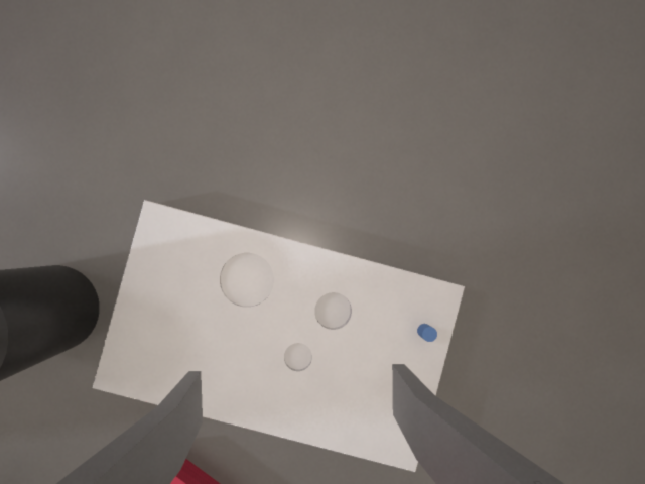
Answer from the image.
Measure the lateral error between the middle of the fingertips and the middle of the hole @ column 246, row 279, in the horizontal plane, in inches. 1.9 inches
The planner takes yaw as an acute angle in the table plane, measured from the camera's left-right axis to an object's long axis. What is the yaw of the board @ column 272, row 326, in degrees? 15 deg
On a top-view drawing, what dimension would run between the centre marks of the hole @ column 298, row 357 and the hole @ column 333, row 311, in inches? 1.4 inches
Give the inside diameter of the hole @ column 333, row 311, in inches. 0.9 inches
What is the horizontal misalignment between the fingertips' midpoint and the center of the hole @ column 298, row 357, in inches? 0.3 inches
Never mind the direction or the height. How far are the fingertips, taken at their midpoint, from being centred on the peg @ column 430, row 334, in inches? 3.1 inches
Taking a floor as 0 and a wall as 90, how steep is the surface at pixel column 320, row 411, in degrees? 0 deg
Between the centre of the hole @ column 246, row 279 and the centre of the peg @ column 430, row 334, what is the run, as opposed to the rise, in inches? 4.4 inches
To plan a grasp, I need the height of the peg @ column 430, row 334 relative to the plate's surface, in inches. 0.4 inches
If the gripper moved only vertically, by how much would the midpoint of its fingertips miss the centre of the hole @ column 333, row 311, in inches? 1.1 inches
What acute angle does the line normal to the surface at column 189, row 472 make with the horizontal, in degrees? 0 deg
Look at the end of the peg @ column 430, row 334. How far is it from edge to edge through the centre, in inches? 0.4 inches
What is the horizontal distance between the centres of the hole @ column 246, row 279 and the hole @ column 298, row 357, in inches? 2.2 inches
